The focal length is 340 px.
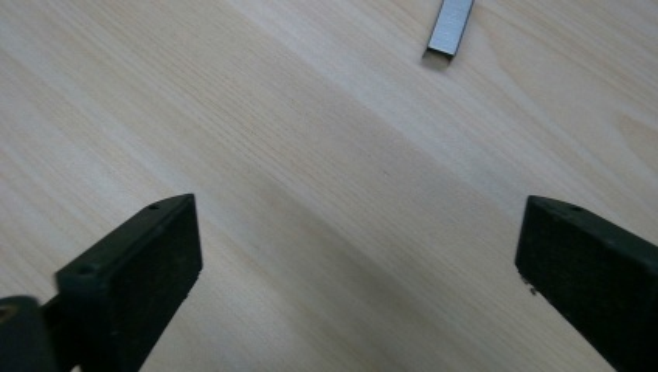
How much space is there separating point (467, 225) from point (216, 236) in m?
0.106

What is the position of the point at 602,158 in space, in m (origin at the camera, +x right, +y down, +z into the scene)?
(0.118, -0.012, 0.144)

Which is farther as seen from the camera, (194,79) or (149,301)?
(194,79)

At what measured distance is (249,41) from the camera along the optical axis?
15.5cm

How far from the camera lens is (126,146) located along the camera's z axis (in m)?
0.149

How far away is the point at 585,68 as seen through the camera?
5.90 inches

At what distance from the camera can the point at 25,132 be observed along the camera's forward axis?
15.1cm

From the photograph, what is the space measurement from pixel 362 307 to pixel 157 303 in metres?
0.087

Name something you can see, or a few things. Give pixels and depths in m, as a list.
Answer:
- staples [450,24]: 0.147 m

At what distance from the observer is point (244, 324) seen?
0.450 feet

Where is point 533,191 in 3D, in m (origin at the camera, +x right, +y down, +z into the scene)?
(0.087, 0.002, 0.143)

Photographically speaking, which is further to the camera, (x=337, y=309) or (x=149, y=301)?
(x=337, y=309)

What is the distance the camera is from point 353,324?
0.136 m

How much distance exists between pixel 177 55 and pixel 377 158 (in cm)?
10.4

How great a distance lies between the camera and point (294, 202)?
144 mm

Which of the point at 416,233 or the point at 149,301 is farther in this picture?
the point at 416,233

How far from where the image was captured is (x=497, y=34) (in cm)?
15.3

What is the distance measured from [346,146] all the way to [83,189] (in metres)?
0.117
